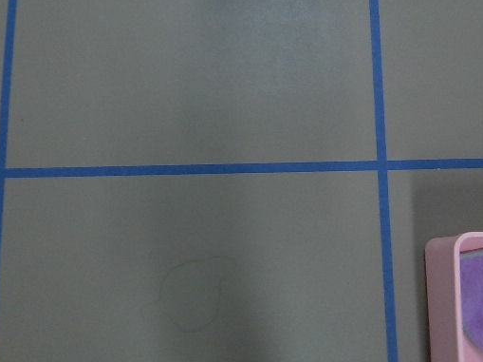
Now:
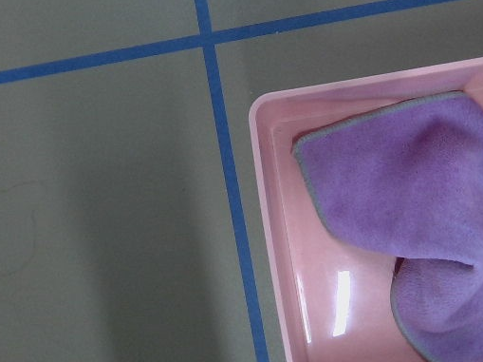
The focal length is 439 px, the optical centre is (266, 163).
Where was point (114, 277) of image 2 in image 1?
[278, 350]
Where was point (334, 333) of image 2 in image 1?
out of view
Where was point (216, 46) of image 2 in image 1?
[389, 171]
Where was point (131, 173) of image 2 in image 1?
[306, 263]
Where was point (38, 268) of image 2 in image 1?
[215, 331]
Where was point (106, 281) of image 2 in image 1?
[271, 352]
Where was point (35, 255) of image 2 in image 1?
[214, 319]
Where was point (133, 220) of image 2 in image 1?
[301, 303]
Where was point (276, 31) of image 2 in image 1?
[438, 168]
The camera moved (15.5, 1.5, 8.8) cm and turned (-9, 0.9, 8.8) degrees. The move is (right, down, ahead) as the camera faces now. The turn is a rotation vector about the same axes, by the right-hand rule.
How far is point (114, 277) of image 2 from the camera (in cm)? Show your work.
Same point in image 1: (278, 350)
Lens distortion: small
Without the rotation = (278, 350) rotated by (9, -0.9, -8.8) degrees = (293, 270)
Disparity in x = 293 − 114 = 179 px
Pixels from centre = 293 − 266 = 27 px
Depth = (focal length × move right − pixels from centre × move ahead) / disparity = (439 × 15.5 − 27 × 8.8) / 179 = (6804.5 − 237.6) / 179 = 6566.9 / 179 = 36.7 cm
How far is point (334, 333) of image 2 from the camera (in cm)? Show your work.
Same point in image 1: out of view, so can't triangulate
Depth ≈ 35.9 cm
